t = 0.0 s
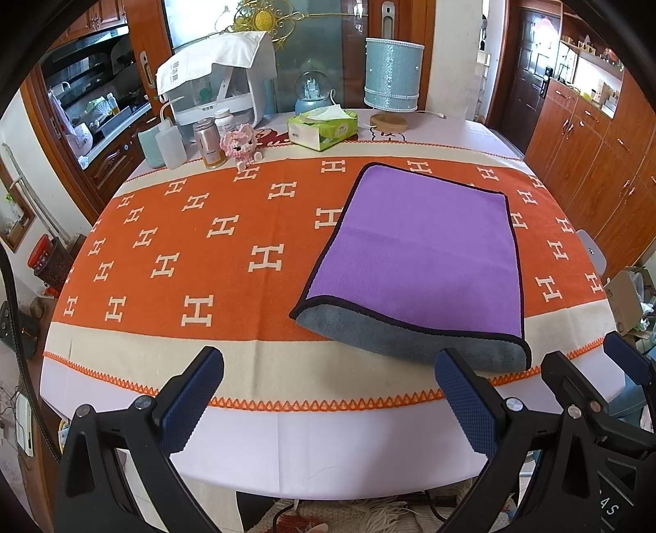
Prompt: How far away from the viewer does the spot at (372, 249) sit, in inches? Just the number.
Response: 13.2

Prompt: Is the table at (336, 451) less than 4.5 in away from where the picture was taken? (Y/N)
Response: N

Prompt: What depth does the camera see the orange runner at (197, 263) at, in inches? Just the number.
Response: 13.5

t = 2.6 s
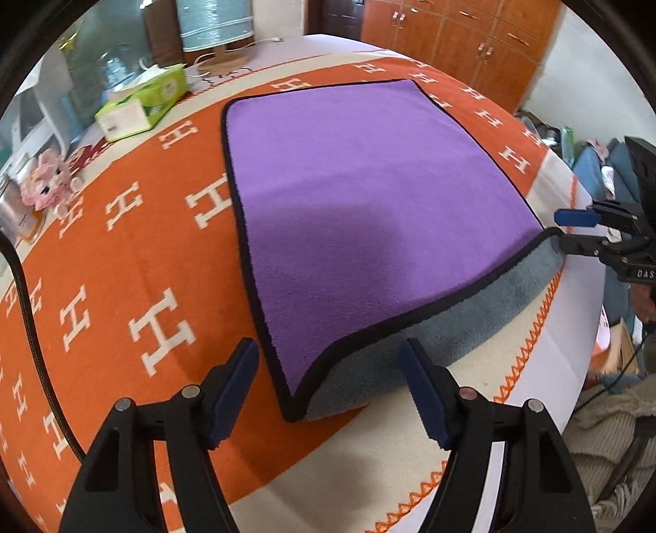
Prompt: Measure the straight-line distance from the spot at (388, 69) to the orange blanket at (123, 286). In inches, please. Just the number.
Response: 20.6

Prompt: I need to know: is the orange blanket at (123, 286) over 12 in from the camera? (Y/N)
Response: N

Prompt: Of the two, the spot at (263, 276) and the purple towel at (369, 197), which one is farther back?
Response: purple towel at (369, 197)

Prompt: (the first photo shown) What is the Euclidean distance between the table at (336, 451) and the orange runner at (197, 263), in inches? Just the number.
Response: 12.3

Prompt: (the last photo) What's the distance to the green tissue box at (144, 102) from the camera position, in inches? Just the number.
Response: 8.0

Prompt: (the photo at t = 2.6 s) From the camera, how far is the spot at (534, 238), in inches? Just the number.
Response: 6.5

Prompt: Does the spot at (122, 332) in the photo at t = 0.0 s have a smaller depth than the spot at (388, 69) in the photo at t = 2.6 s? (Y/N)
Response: Y

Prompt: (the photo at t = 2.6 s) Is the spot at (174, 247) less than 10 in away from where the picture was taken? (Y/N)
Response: Y

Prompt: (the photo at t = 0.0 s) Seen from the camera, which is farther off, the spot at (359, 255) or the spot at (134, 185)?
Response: spot at (134, 185)

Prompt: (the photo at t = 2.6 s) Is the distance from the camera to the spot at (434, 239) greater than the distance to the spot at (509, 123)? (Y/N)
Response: N

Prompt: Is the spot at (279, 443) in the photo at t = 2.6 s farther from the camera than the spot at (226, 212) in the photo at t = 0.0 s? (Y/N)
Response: N

